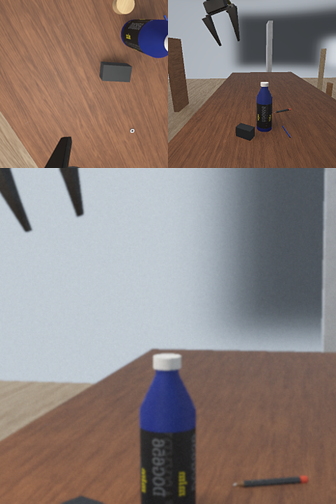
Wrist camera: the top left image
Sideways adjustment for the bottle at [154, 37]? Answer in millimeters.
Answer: Just about 64 millimeters right.
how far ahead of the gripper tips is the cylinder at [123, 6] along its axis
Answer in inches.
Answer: 12.9 inches along the approach axis.
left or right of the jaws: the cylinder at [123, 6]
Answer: Right!
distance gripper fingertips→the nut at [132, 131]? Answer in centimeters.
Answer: My estimate: 41.1 centimeters.
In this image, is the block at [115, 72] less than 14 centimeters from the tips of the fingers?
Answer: nope
